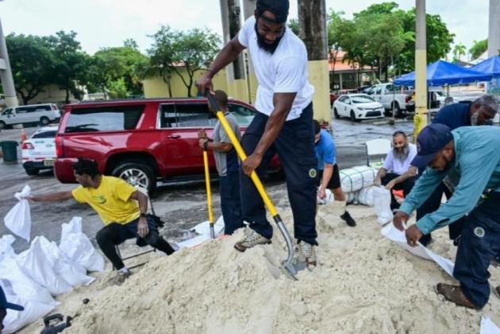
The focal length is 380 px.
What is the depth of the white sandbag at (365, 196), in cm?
549.6
